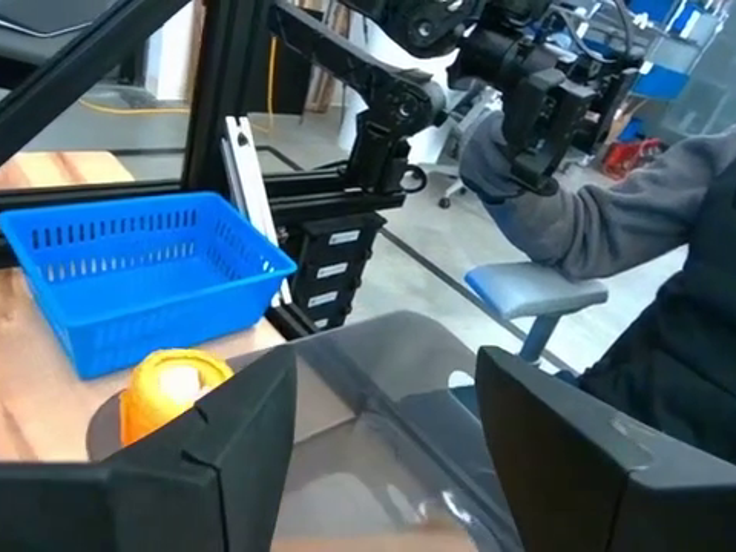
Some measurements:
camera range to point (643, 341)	0.77 m
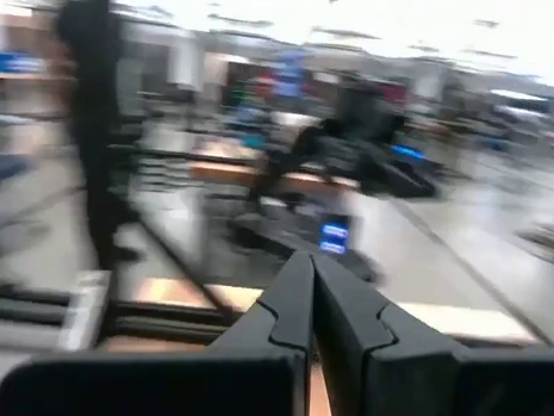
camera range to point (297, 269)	0.09 m
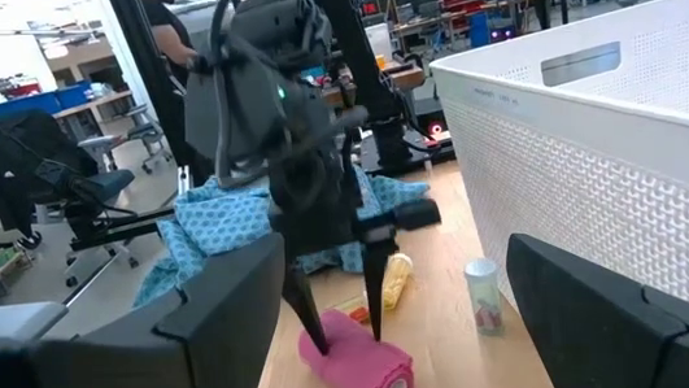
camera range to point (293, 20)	0.27 m
